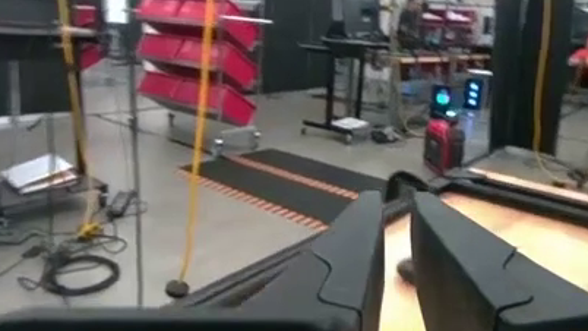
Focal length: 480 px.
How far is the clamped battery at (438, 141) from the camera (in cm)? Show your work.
Actual span ≈ 30.4 cm
Edges: (424, 141), (462, 143)
Span in pixels = √((462 − 424)² + (143 − 141)²) = 38 px
Distance from the camera = focal length × actual span ÷ span in pixels = 480 × 30.4 ÷ 38 = 384.0 cm
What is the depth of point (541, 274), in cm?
6.6
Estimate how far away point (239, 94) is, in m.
3.846
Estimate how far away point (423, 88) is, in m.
5.283
